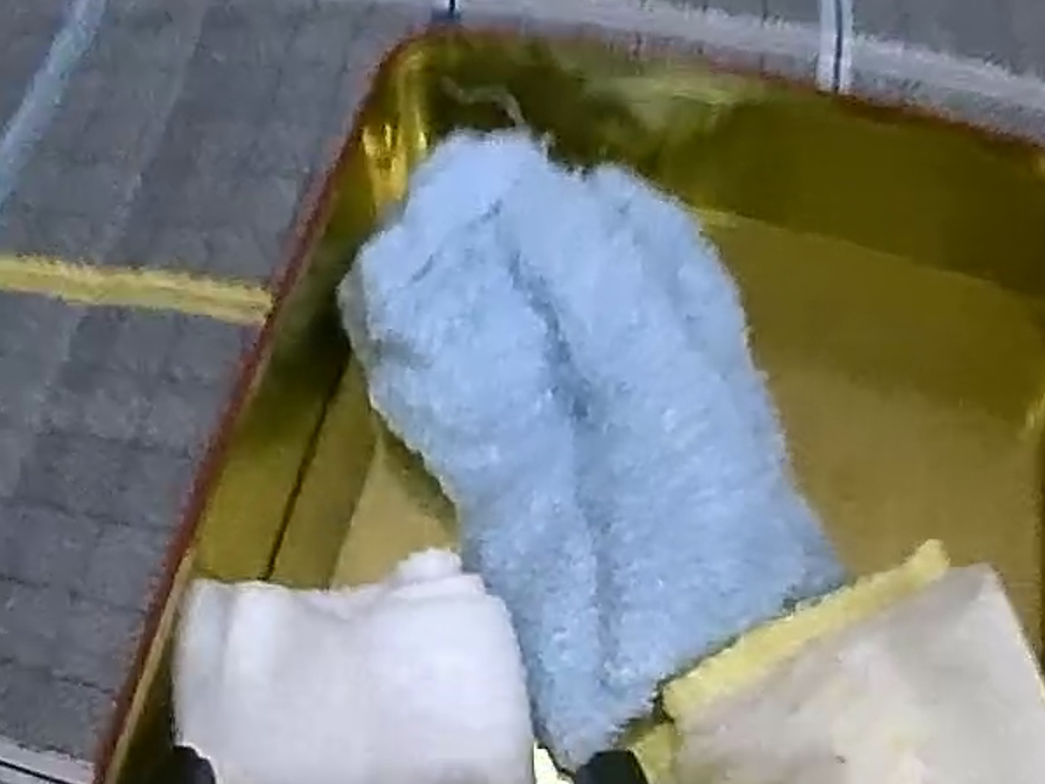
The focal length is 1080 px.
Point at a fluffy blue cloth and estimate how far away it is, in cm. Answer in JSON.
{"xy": [548, 333], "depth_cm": 18.6}
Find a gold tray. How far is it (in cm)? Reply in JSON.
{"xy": [996, 333], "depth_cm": 21.3}
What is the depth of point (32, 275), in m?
0.246
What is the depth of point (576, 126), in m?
0.214
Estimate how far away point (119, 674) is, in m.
0.204
